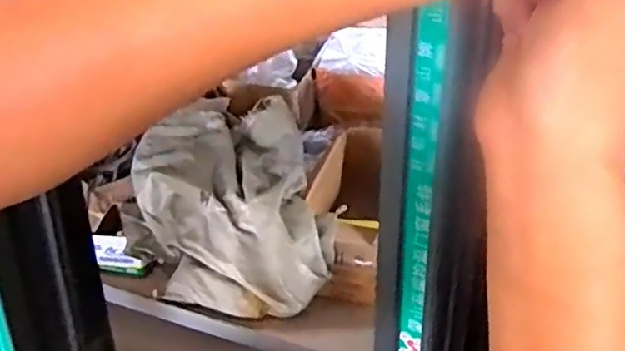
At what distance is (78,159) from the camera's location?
23.3 cm

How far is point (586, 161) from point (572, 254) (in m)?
0.036

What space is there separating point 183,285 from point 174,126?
13.38 inches

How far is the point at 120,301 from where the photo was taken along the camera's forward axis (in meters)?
1.157

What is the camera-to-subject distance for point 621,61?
8.47 inches

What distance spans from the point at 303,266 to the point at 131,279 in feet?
1.246

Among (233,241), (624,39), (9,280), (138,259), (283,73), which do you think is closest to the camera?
(624,39)

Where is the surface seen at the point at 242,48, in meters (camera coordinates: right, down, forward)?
(-0.021, -0.038, 0.188)

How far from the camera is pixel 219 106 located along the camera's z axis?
5.035 ft

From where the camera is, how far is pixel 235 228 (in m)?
1.090

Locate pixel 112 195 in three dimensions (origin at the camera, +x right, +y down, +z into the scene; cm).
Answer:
(-40.7, 4.2, 126.9)

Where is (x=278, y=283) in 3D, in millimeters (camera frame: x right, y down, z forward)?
(-57, 183, 1056)

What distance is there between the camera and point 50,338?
0.560 metres

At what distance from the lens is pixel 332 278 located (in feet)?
3.615

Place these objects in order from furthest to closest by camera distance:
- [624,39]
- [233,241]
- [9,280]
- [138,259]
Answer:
[138,259] → [233,241] → [9,280] → [624,39]

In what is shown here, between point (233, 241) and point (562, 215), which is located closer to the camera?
point (562, 215)

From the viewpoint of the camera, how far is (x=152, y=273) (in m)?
1.218

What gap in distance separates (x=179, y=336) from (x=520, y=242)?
1019 millimetres

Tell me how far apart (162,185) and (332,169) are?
0.340 metres

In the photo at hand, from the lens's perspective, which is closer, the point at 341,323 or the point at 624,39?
the point at 624,39

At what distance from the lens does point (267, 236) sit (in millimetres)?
1041

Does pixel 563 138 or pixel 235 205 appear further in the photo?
pixel 235 205

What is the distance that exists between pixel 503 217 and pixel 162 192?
101.2 centimetres
